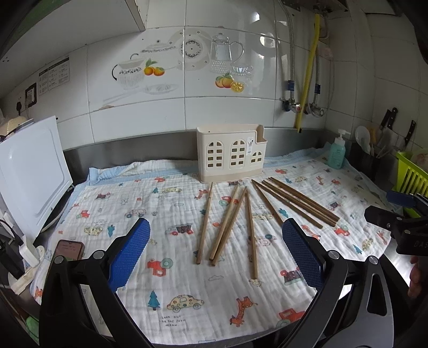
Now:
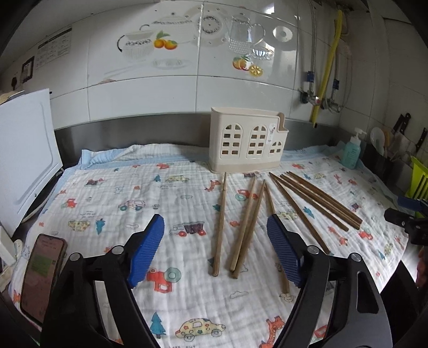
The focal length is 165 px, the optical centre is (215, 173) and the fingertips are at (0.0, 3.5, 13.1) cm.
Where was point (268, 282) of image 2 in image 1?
[240, 269]
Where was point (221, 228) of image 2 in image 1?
[204, 228]
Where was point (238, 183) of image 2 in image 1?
[222, 191]
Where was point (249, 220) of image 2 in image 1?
[228, 221]
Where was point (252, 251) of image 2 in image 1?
[229, 245]
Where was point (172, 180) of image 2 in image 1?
[168, 191]
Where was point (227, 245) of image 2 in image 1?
[209, 241]
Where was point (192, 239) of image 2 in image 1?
[182, 237]
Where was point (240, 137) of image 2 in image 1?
[222, 151]
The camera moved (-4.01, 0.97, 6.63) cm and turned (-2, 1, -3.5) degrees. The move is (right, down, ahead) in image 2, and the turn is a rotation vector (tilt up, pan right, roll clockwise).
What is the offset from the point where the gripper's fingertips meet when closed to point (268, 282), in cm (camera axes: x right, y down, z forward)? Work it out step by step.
Match in image 1: (240, 269)
Lens distortion: too large to triangulate
Depth by eye ≈ 16.5 cm
Right of the camera ≈ 6.5 cm
Down from the camera ≈ 13.6 cm
From the fingertips = (right, down, depth) - fingertips = (6.5, 13.6, 16.5) - (0.0, 3.5, 13.1) = (6.5, 10.1, 3.4) cm
Between the fingers? no
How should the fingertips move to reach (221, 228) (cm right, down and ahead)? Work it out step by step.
Match in image 1: (204, 228)
Lens distortion: small
Without the rotation = (204, 228) rotated by (2, -1, 3.5) degrees = (198, 221)
Parallax in x = 198 - 221 = -23 px
Pixels from centre = 198 - 215 = -17 px
Depth = (focal length * move right - pixels from centre * move ahead) / parallax = (165 * (-4.01) - (-17) * 6.63) / (-23) = (-661.65 - (-112.71)) / (-23) = -548.94 / (-23) = 23.9 cm
Right of the camera ≈ 0.8 cm
Down from the camera ≈ 8.4 cm
From the fingertips = (right, down, depth) - fingertips = (0.8, 8.4, 23.9) - (0.0, 3.5, 13.1) = (0.8, 4.9, 10.8) cm
Between the fingers? no
